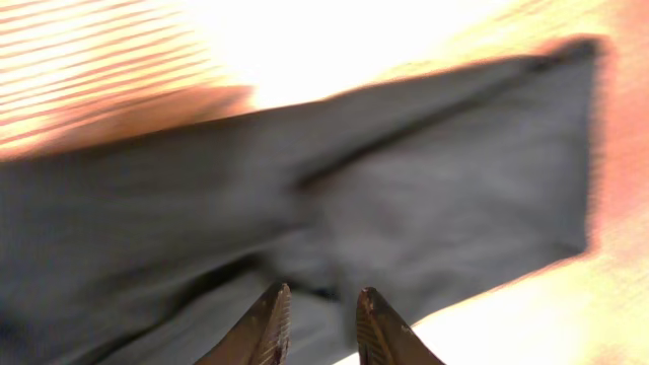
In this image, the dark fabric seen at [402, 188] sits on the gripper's right.
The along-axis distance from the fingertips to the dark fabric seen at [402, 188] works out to 12 cm.
